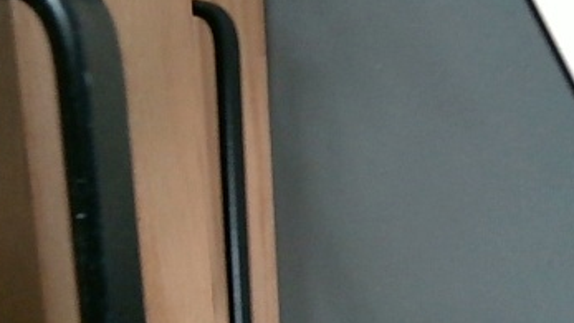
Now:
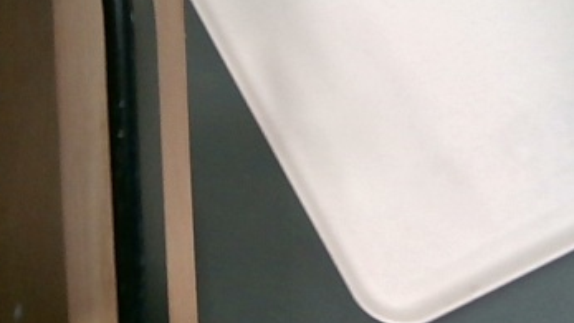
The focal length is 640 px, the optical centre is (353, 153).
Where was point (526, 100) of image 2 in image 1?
out of view
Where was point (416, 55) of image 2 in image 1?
out of view
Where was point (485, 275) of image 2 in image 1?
out of view
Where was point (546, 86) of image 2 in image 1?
out of view
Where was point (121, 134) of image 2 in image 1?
moved
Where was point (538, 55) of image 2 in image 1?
out of view
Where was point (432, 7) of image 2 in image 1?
out of view
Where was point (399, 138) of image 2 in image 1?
out of view
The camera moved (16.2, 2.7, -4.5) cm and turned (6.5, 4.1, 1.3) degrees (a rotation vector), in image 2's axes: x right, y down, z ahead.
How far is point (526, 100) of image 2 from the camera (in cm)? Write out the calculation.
Same point in image 1: out of view, so can't triangulate
Depth ≈ 39.2 cm
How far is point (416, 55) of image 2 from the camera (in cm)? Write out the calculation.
Same point in image 1: out of view, so can't triangulate
Depth ≈ 40.1 cm
